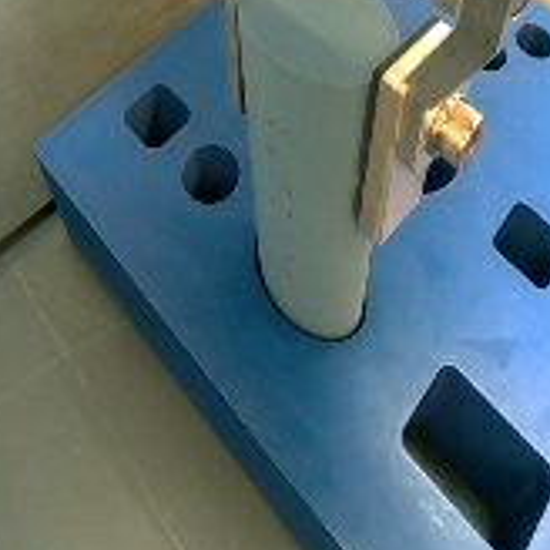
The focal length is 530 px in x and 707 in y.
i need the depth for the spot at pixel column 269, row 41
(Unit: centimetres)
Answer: 11.5 centimetres
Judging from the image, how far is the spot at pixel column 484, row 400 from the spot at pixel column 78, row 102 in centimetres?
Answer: 20.4 centimetres
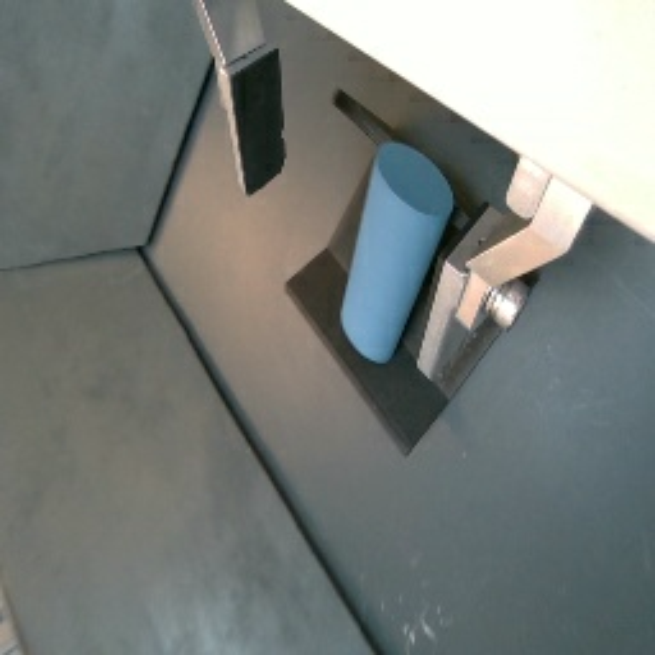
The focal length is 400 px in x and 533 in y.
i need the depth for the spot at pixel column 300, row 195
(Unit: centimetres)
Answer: 31.3 centimetres
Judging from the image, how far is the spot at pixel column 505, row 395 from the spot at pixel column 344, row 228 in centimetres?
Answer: 13.6 centimetres
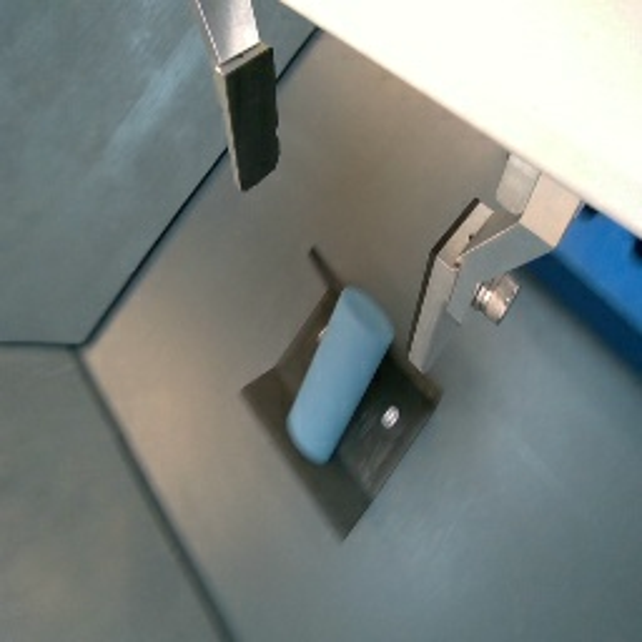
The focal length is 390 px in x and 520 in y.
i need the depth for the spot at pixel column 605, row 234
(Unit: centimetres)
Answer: 26.2 centimetres
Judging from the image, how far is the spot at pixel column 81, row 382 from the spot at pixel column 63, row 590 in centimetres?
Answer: 15.4 centimetres
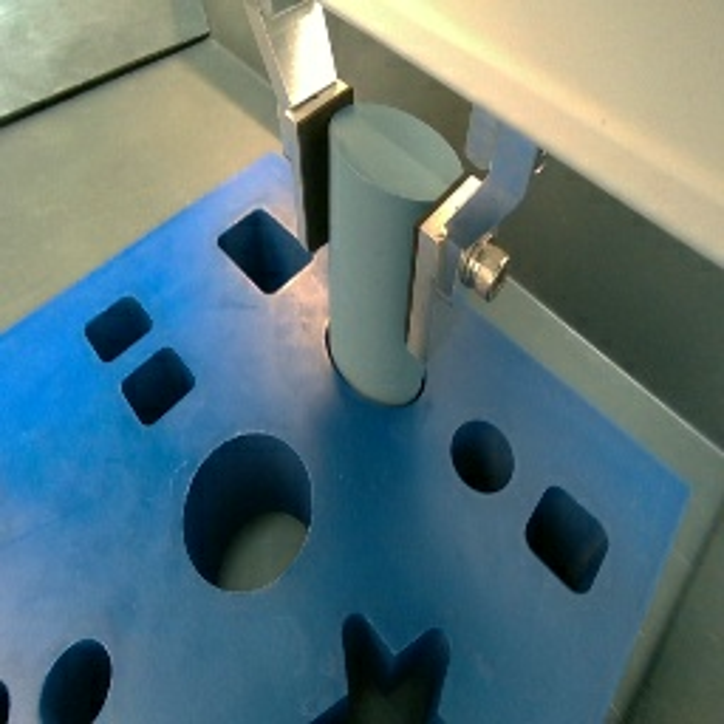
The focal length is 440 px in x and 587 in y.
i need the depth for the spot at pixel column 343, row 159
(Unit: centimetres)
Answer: 11.7 centimetres
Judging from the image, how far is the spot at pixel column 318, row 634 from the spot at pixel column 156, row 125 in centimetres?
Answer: 34.5 centimetres
